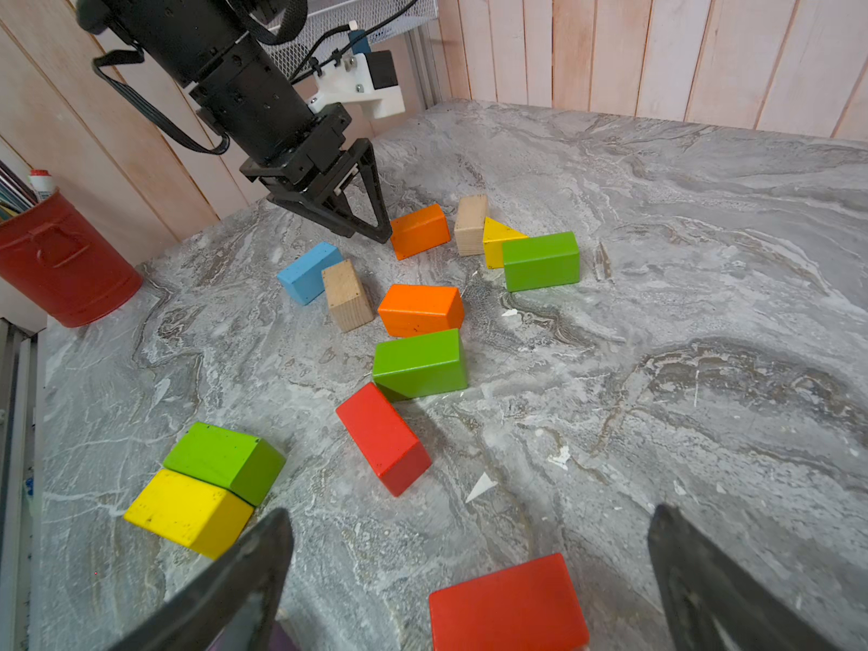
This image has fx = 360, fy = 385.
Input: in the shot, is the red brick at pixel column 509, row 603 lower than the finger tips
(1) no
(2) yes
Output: 2
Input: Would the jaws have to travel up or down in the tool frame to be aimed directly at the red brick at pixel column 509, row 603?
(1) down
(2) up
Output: 1
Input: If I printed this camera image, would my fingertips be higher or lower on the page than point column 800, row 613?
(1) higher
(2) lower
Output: 1
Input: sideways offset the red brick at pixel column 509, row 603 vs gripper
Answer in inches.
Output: 0.5 in to the right.
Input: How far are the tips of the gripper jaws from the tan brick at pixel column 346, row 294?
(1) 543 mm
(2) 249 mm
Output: 2
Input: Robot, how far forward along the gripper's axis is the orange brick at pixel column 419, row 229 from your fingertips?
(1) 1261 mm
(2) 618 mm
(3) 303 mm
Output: 3
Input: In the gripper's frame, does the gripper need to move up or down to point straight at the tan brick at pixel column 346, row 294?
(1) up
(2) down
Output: 2
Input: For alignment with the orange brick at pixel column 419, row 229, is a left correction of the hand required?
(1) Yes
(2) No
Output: 1
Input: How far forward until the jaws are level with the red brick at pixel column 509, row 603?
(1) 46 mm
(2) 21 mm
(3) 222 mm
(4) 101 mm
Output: 2
